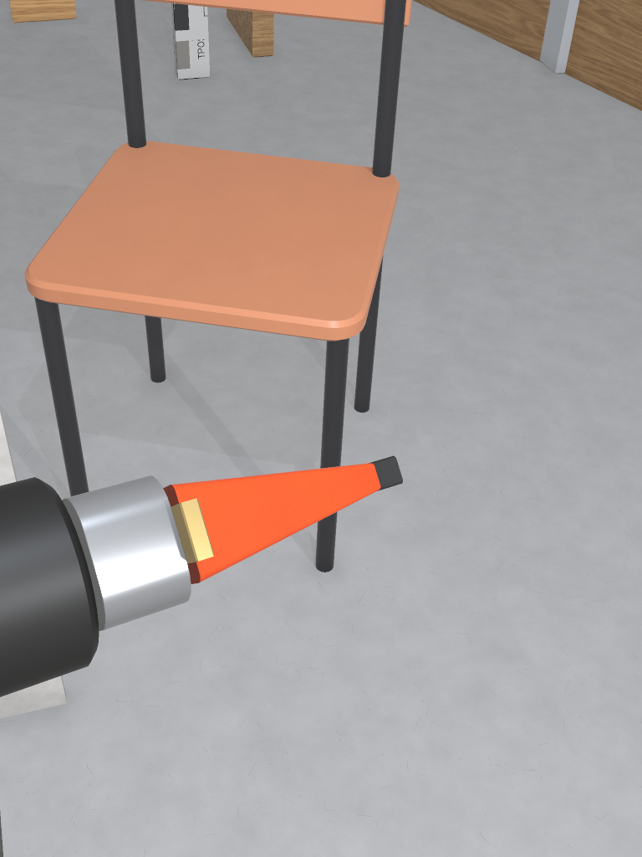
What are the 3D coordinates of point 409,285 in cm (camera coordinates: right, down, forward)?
(18.6, -30.1, 210.5)

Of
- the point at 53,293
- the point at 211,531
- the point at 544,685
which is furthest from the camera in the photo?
the point at 544,685

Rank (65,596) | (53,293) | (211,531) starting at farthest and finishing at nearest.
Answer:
(53,293) > (211,531) > (65,596)

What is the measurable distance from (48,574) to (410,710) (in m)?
1.11

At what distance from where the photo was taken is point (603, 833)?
3.983 ft

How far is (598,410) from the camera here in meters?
1.82

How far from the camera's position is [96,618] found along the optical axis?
299 millimetres

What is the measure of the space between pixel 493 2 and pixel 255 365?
1876 millimetres

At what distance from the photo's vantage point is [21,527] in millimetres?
291

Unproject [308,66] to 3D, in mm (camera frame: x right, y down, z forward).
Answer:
(-36, -1077, 2974)

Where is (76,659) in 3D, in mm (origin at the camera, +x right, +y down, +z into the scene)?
(-74, 70, 302)

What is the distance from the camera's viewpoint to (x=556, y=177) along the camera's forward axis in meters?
2.50

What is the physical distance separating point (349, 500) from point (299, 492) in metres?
0.02

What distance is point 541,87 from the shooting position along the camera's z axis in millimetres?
2921

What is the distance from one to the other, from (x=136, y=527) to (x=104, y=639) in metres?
1.16

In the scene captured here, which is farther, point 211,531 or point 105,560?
point 211,531

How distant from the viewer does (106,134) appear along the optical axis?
2586mm

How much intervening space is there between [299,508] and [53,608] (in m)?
0.09

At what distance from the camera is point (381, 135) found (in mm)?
1444

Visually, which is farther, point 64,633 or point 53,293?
point 53,293

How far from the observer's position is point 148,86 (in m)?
2.82

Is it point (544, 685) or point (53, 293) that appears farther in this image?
point (544, 685)

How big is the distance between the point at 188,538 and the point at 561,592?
128.1 centimetres
